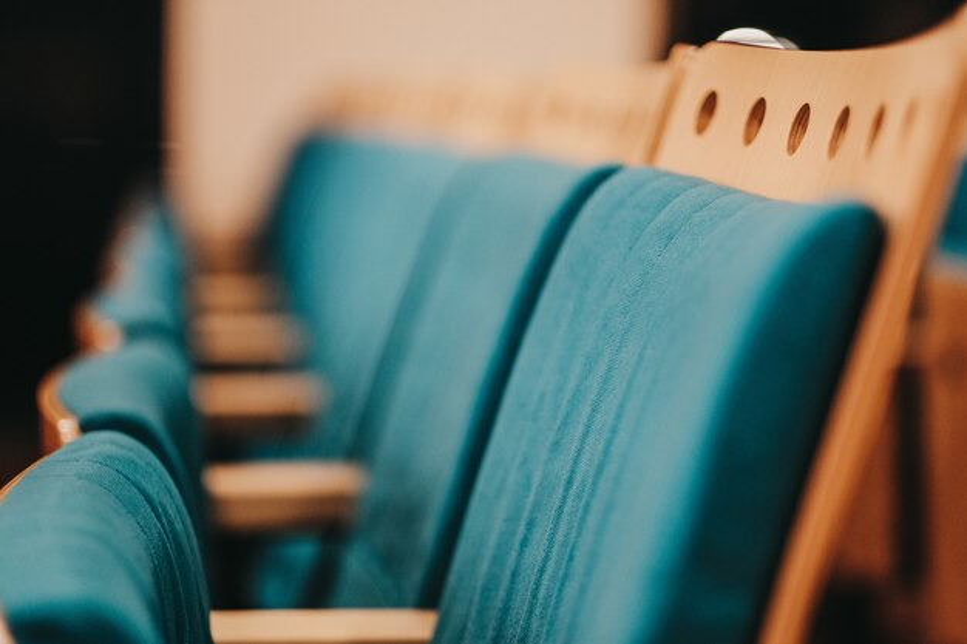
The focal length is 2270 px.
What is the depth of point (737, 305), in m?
1.79
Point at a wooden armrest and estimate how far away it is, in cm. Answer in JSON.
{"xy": [283, 494], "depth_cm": 288.4}
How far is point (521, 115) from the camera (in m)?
3.82
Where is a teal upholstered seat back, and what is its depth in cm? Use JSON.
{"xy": [450, 371], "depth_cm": 259.4}
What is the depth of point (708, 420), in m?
1.79
